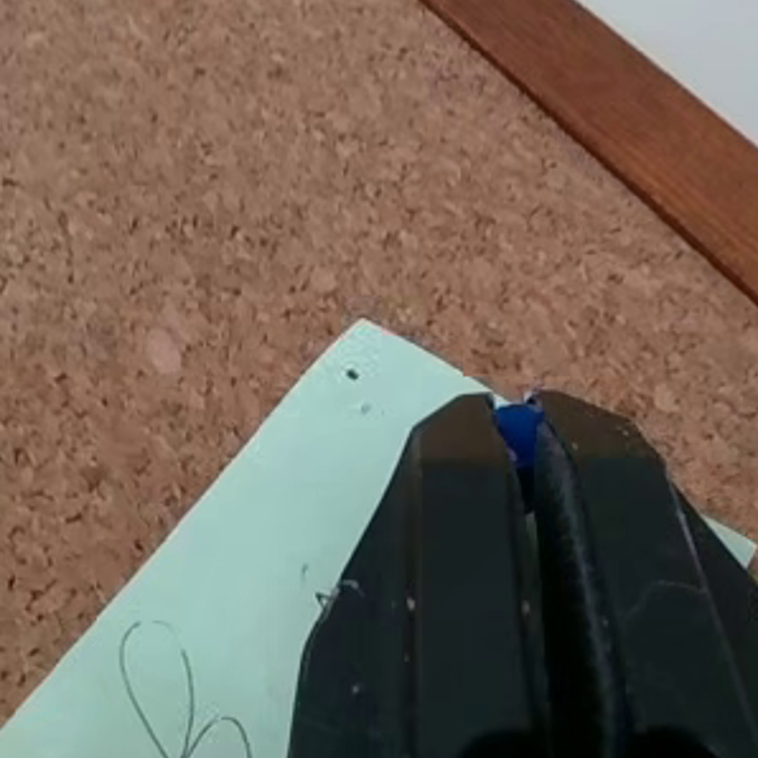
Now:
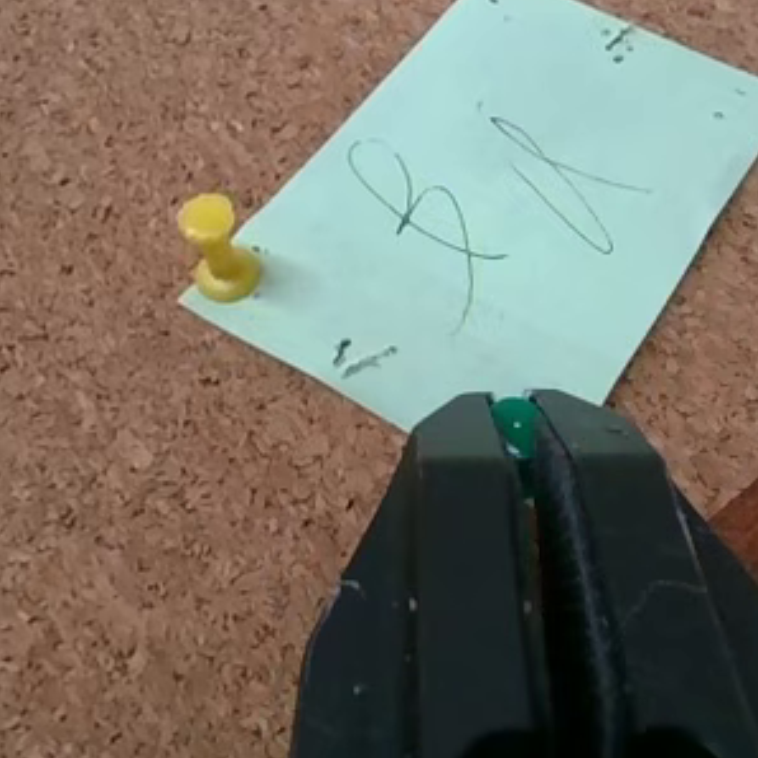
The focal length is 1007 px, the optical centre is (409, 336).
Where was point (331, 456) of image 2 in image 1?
out of view
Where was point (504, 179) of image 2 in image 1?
hidden
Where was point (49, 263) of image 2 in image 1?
out of view
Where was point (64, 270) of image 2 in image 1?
out of view
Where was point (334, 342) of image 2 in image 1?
out of view
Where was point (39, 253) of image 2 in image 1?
out of view
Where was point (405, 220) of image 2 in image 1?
out of view
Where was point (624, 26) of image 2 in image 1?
hidden
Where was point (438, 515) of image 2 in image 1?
on the gripper
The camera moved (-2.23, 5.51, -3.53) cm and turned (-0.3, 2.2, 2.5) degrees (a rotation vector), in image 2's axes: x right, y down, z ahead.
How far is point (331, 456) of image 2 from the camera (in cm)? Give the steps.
In image 1: out of view, so can't triangulate
Depth by eye ≈ 10.8 cm
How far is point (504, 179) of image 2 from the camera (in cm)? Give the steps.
In image 1: hidden, so can't triangulate
Depth by eye ≈ 13.0 cm
